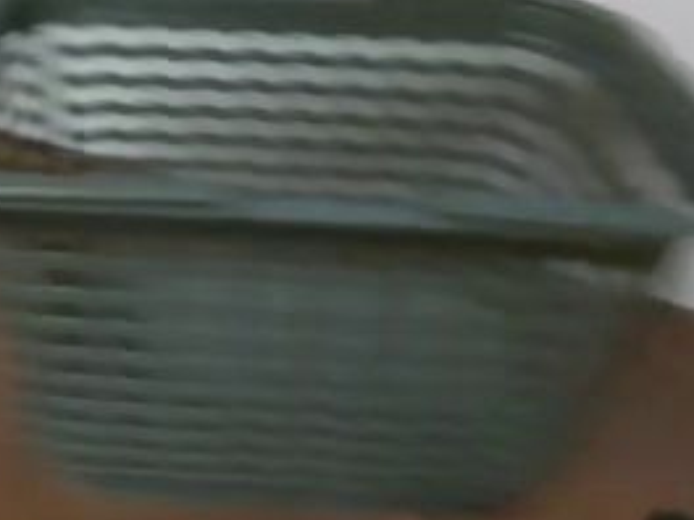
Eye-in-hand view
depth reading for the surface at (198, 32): 620 mm
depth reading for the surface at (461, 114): 670 mm
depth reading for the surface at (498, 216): 396 mm
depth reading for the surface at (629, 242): 410 mm
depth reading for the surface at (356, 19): 641 mm
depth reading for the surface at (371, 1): 635 mm
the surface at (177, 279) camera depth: 411 mm
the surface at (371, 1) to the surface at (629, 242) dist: 306 mm
